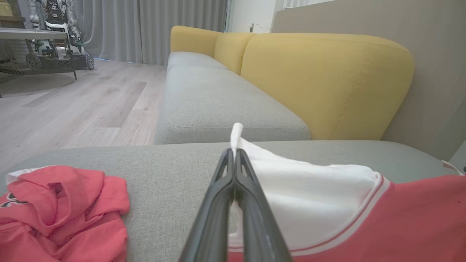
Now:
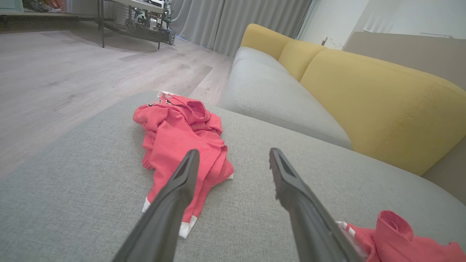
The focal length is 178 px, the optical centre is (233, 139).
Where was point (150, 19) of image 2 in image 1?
[56, 48]
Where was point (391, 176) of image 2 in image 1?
[365, 162]
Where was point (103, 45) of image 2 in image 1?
[1, 94]
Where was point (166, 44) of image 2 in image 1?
[85, 70]
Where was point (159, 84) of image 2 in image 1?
[82, 121]
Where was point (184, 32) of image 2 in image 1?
[105, 52]
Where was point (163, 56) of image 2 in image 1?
[83, 86]
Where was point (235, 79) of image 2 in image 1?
[165, 94]
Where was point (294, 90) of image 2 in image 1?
[236, 87]
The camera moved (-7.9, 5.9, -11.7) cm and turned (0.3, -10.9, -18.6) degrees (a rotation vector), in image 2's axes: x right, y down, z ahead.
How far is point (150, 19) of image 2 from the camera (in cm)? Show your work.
Same point in image 1: (56, 48)
Lens distortion: too large to triangulate
Depth ≈ 239.5 cm
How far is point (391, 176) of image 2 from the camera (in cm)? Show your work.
Same point in image 1: (365, 162)
Lens distortion: too large to triangulate
Depth ≈ 45.1 cm
